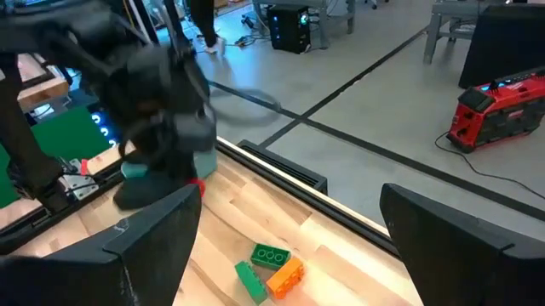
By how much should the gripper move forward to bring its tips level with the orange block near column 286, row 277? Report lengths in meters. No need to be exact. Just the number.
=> 0.24
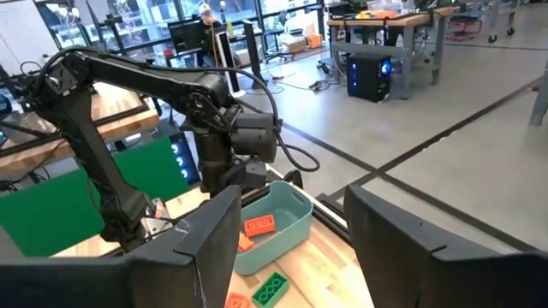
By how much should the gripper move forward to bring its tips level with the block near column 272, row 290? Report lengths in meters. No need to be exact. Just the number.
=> 0.27
